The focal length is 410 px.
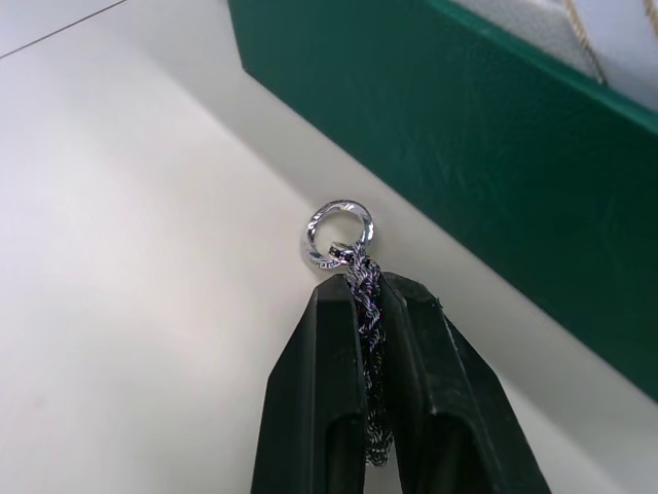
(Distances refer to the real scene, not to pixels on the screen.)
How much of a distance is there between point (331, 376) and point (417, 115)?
0.062m

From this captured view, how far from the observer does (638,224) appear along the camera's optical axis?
67 millimetres

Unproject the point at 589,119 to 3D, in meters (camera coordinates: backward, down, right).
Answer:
(-0.064, -0.020, 0.041)

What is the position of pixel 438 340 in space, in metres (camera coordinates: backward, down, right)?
(-0.067, 0.015, 0.018)

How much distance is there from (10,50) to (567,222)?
0.222 meters

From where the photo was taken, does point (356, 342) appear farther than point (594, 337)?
No

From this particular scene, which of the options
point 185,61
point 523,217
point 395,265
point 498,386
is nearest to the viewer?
point 498,386

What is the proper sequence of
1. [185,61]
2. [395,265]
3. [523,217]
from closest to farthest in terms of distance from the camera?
[523,217], [395,265], [185,61]

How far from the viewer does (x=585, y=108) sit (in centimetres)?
6.3

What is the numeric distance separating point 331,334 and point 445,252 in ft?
0.187

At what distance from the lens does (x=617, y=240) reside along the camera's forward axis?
72 mm

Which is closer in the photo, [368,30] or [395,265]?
[368,30]

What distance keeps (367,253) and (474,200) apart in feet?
0.106

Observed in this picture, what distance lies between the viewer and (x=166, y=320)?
0.108m

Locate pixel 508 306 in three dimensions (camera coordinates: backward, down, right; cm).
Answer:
(-10.6, 1.6, 4.7)

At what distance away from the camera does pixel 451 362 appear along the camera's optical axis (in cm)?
6.3

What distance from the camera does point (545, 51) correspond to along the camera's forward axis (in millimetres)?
65

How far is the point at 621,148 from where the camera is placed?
0.062 meters

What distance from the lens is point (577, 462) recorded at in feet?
0.292

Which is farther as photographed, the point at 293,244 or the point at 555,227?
the point at 293,244

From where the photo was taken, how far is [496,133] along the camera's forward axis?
79 millimetres

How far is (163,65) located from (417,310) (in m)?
0.147
